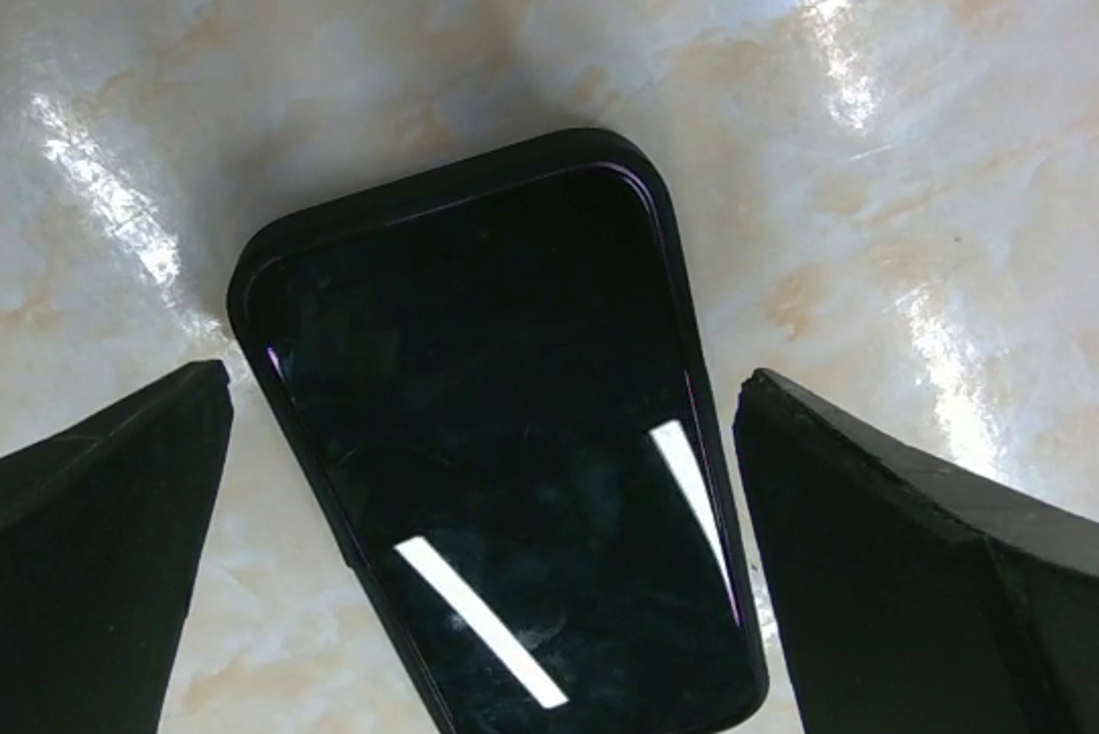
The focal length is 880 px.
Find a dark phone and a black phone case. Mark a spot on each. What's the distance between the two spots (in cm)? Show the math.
Dark phone: at (468, 328), depth: about 15.1 cm
Black phone case: at (569, 149), depth: about 14.1 cm
Gap across the image: about 3.4 cm
Depth gap = 15.1 - 14.1 = 1.0 cm
Distance = sqrt(gap across the image^2 + depth gap^2) = sqrt(3.4^2 + 1.0^2) = 3.5 cm
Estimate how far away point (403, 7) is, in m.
0.135
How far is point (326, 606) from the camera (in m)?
0.194
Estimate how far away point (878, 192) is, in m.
0.156
